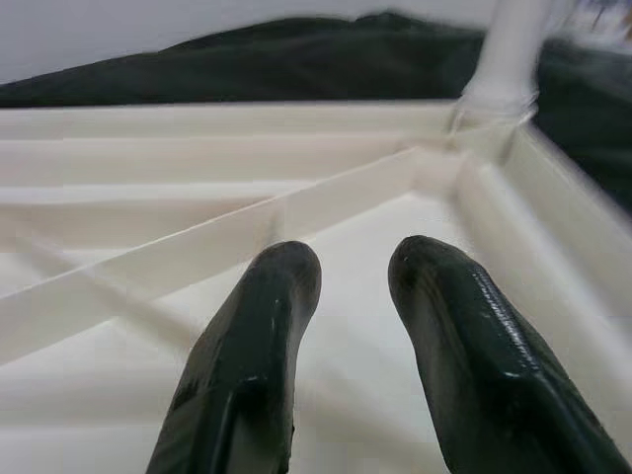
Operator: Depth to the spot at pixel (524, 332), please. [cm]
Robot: 6.2
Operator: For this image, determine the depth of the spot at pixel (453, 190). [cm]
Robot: 23.2
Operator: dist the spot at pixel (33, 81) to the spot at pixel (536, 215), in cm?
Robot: 41.0
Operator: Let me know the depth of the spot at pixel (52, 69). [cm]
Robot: 37.7
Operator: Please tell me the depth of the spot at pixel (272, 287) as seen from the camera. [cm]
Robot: 7.0
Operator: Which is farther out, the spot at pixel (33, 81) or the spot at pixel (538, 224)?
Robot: spot at pixel (33, 81)
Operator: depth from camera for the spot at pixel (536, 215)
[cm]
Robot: 21.0
